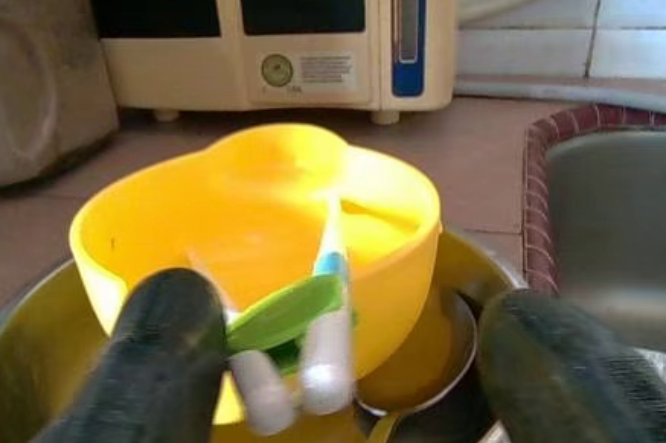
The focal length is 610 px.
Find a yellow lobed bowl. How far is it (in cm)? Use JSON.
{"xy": [236, 206], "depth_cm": 23.6}
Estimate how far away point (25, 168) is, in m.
0.338
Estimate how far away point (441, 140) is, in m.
0.385
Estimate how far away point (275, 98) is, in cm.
38.1
